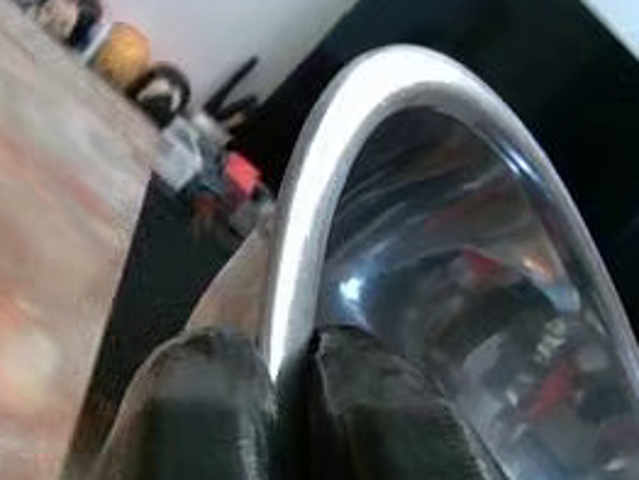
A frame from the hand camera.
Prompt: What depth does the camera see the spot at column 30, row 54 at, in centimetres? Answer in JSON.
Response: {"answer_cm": 87.4}

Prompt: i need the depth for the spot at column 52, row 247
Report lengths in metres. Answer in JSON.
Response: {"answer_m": 0.543}

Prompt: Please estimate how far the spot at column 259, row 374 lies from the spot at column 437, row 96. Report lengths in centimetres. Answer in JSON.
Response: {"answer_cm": 9.0}

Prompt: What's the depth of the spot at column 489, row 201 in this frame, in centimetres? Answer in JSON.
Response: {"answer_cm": 19.8}

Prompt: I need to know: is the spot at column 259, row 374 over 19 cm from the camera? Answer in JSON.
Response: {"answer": false}

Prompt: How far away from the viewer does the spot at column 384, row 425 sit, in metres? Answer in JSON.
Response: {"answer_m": 0.073}

